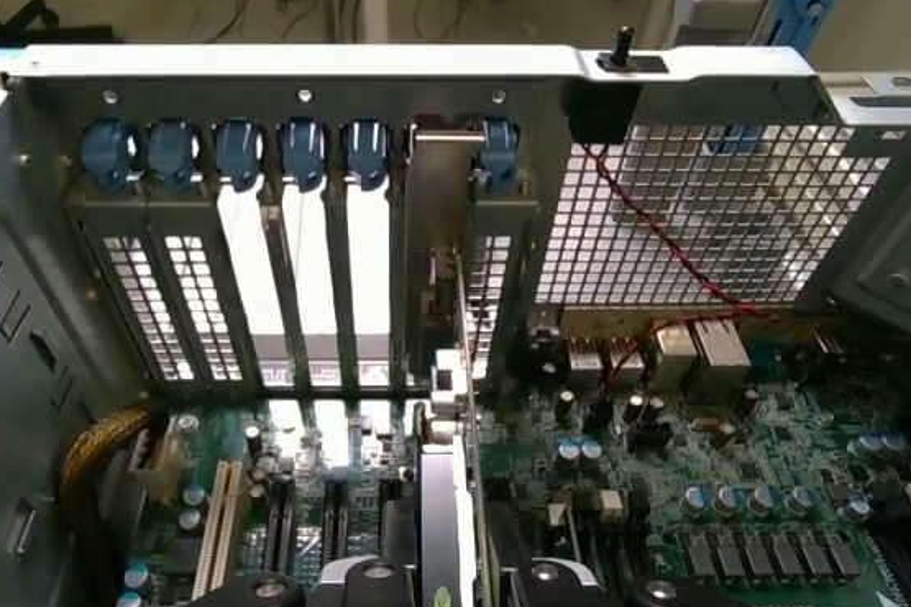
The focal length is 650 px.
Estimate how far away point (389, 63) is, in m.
0.179
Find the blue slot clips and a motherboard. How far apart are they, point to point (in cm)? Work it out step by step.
Blue slot clips: at (237, 151), depth ≈ 19.9 cm
Motherboard: at (729, 488), depth ≈ 24.4 cm
Offset in the image plane ≈ 21.2 cm
Depth offset = 24.4 - 19.9 = 4.5 cm
Straight-line distance = √(offset in the image plane² + depth offset²) = √(21.2² + 4.5²) = 21.7 cm
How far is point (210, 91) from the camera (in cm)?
19.0
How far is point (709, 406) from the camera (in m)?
0.279
